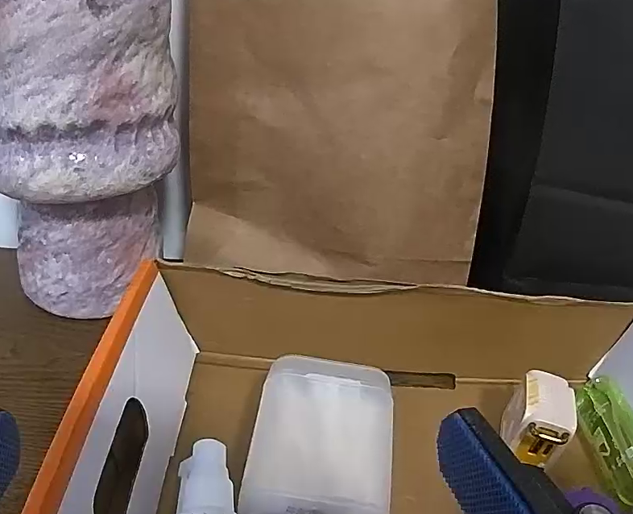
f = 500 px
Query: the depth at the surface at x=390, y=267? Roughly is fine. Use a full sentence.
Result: The distance from the camera to the surface at x=390, y=267 is 33cm.
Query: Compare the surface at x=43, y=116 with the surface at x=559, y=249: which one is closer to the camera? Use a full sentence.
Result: Comparing how far the surface at x=43, y=116 and the surface at x=559, y=249 are from the camera, the nearer is the surface at x=43, y=116.
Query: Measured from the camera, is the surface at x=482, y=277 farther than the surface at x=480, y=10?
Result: Yes
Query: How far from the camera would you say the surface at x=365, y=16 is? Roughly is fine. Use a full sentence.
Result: The depth of the surface at x=365, y=16 is 28cm.
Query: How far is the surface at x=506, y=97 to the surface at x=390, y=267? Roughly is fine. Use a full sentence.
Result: The distance separating the surface at x=506, y=97 and the surface at x=390, y=267 is roughly 14cm.
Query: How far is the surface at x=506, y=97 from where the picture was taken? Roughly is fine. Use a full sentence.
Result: The range from the camera to the surface at x=506, y=97 is 30cm.
